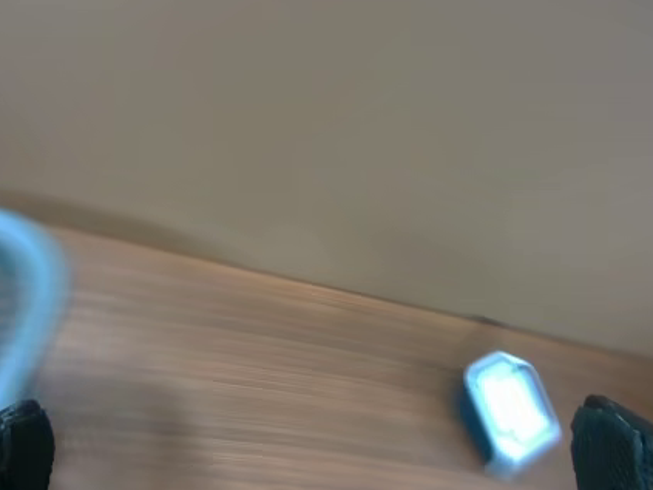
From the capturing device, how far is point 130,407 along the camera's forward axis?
1.802ft

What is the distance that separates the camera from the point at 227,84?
48.2 centimetres

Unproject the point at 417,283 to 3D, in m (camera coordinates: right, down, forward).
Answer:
(0.127, 0.054, 0.710)

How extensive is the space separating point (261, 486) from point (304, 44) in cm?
45.2

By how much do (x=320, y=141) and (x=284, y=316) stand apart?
10.27 inches

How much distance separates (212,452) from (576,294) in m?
0.523

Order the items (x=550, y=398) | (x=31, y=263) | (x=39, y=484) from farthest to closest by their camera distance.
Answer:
(x=550, y=398) > (x=31, y=263) > (x=39, y=484)

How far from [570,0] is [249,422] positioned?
1.709 feet

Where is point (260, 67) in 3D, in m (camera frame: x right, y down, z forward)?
(-0.062, -0.165, 0.465)

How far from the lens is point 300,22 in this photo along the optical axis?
1.412 feet

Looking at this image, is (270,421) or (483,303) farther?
(483,303)

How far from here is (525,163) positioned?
1.742 feet

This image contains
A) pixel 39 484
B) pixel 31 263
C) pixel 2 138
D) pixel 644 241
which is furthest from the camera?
pixel 644 241

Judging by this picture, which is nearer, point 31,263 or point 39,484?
point 39,484

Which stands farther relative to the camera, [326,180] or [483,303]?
[483,303]

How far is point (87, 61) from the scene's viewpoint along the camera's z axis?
471 millimetres

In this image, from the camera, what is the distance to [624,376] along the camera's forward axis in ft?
2.566

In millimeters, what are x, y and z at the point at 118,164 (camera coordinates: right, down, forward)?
(-242, -93, 574)

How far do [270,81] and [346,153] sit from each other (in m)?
0.113

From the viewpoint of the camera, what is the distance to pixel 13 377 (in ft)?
0.975

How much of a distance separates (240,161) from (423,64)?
0.222 m

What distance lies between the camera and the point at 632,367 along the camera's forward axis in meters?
0.800

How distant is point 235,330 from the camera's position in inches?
25.45
